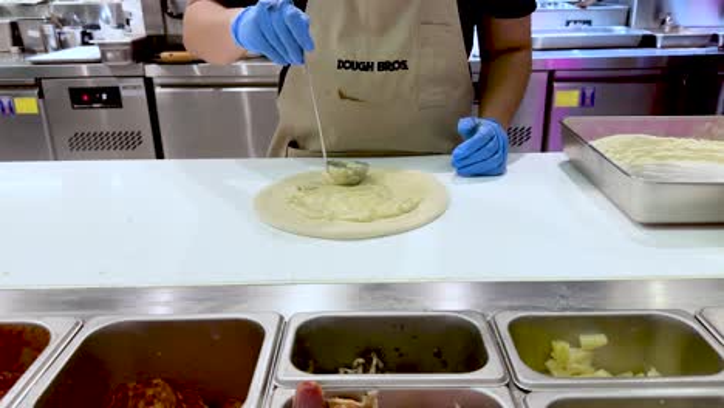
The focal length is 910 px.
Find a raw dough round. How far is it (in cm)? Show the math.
Pixel: (353, 204)
Opposite edges: (256, 207), (446, 200)
Size in pixels = sqrt((446 - 256)^2 + (207 - 200)^2) = 190 px
True size ≈ 23.5 cm
Depth = focal length * true size / size in pixels = 910 * 23.5 / 190 = 112.6 cm
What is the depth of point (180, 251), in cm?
102.6
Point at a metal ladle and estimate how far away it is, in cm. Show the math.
Pixel: (336, 167)
Opposite edges: (305, 64), (351, 186)
Size in pixels = sqrt((351 - 305)^2 + (186 - 64)^2) = 130 px
True size ≈ 17.3 cm
Depth = focal length * true size / size in pixels = 910 * 17.3 / 130 = 121.1 cm
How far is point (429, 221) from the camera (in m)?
1.08
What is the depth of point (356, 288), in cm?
94.8
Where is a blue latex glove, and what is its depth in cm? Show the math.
Pixel: (480, 149)
Opposite edges: (480, 175), (481, 118)
Size in pixels = sqrt((481 - 480)^2 + (175 - 118)^2) = 57 px
True size ≈ 7.7 cm
Depth = focal length * true size / size in pixels = 910 * 7.7 / 57 = 122.9 cm
